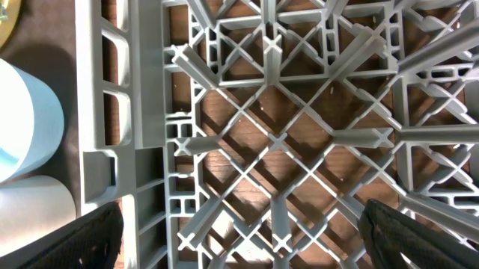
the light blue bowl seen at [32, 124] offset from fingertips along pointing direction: 11.3 cm
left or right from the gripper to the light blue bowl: Left
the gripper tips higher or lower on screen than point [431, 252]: Higher
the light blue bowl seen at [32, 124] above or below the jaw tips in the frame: Above
